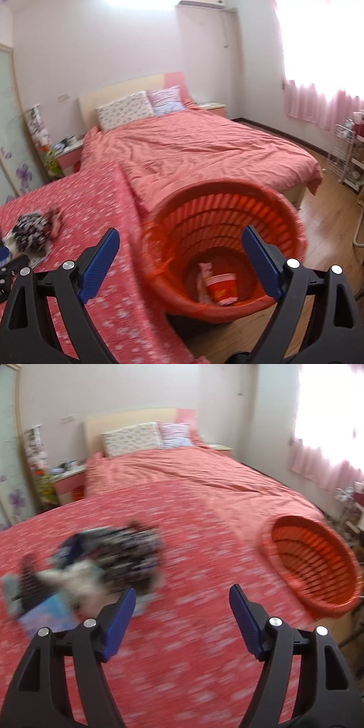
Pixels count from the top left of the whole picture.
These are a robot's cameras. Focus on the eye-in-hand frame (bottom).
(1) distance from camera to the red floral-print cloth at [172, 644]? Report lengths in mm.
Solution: ~160 mm
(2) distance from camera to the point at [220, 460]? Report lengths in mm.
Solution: ~1489 mm
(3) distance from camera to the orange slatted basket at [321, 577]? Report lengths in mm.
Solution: ~346 mm
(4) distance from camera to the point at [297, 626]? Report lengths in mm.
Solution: ~164 mm
